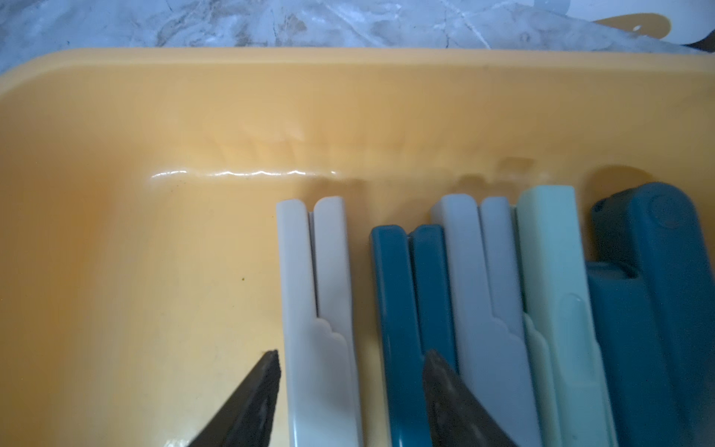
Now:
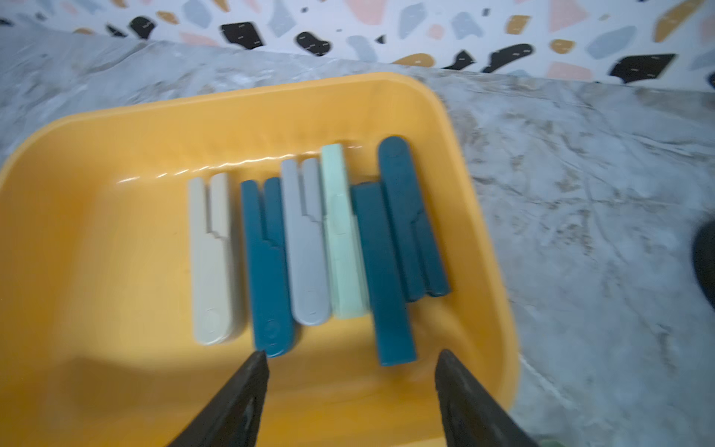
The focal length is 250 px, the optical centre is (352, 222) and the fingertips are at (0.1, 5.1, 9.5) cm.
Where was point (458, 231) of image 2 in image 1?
out of view
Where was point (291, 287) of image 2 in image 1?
out of view
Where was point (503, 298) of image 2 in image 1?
out of view
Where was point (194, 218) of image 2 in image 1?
[294, 285]
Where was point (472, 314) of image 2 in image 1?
out of view
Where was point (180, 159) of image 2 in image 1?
[257, 152]
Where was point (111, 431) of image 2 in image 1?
out of view
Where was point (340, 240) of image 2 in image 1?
[583, 399]
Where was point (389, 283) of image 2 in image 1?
out of view
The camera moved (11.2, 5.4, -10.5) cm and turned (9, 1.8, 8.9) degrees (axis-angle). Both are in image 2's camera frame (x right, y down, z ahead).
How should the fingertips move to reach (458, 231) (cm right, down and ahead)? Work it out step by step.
In image 1: out of view, so can't triangulate
Estimated depth ≈ 18.1 cm
Right of the camera = (x - centre x) × depth / focal length = (458 - 352) × 18.1 / 250 = 7.7 cm
Down from the camera = (y - centre y) × depth / focal length = (231 - 222) × 18.1 / 250 = 0.7 cm
Offset = (right, down, depth) - fingertips = (7.7, 0.7, 18.1) - (0.1, 5.1, 9.5) = (7.6, -4.4, 8.6) cm
Between the fingers? no
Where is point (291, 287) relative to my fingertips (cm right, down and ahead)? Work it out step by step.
In image 1: out of view, so can't triangulate
Estimated depth ≈ 19.6 cm
Right of the camera ≈ -4.8 cm
Down from the camera ≈ 4.8 cm
Offset = (right, down, depth) - fingertips = (-4.8, 4.8, 19.6) - (0.1, 5.1, 9.5) = (-4.9, -0.3, 10.1) cm
Between the fingers? no
